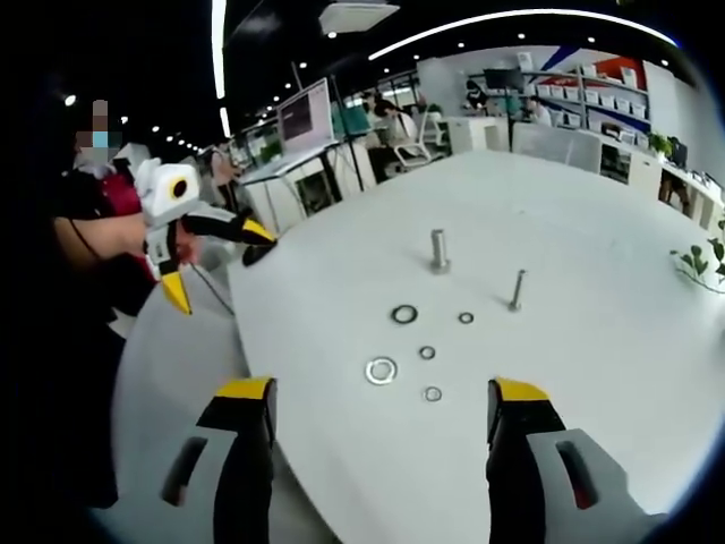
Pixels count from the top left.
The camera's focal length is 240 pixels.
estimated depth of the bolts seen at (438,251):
32.6 centimeters
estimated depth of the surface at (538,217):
40.5 centimeters
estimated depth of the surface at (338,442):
19.0 centimeters
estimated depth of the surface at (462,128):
244.8 centimeters
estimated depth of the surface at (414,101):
334.0 centimeters
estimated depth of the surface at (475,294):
29.7 centimeters
